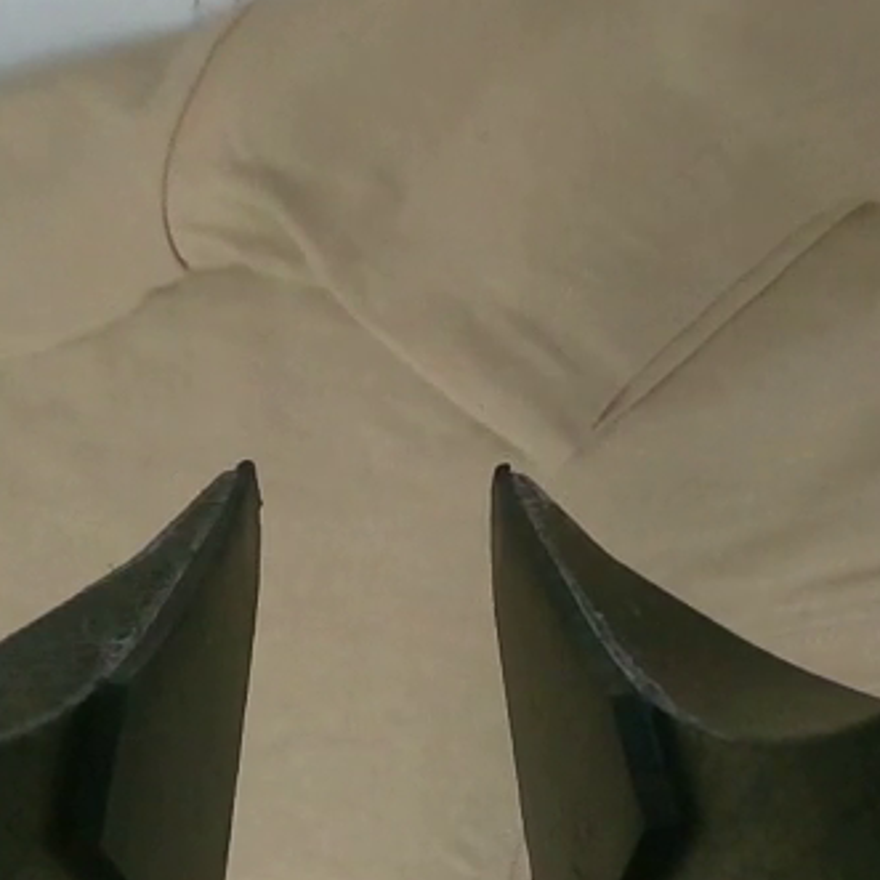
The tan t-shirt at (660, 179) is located 104mm from the end effector's fingertips.
